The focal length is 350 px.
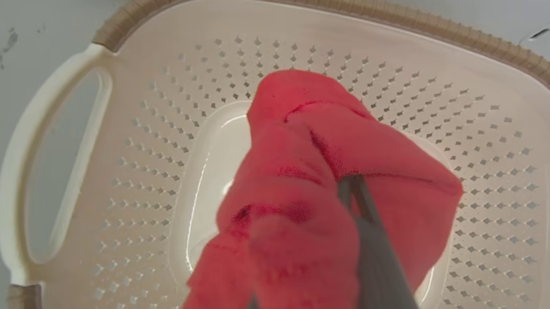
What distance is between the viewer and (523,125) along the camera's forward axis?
21.6cm

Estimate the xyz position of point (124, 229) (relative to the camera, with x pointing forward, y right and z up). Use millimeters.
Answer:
(255, -100, -51)

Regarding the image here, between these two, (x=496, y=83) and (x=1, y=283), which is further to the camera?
(x=1, y=283)

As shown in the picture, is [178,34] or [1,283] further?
[1,283]

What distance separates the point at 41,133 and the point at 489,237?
11.78 inches

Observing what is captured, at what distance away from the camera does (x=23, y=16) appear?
14.93 inches

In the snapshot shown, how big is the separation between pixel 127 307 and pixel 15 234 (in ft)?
0.308

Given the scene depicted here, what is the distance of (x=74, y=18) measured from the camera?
37.5 cm

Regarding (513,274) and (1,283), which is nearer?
(513,274)

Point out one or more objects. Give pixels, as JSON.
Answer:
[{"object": "bright red soft fabric garment", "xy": [293, 211]}]

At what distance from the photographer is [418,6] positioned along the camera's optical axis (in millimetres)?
265

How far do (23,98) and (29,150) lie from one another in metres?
0.237

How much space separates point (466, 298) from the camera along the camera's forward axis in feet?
0.862

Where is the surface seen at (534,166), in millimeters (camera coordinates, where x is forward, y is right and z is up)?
(216, 183, -9)

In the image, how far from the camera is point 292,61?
26.3 centimetres

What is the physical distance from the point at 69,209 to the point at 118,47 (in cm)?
9.0

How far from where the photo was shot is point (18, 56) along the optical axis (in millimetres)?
374

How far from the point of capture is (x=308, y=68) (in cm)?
26.5
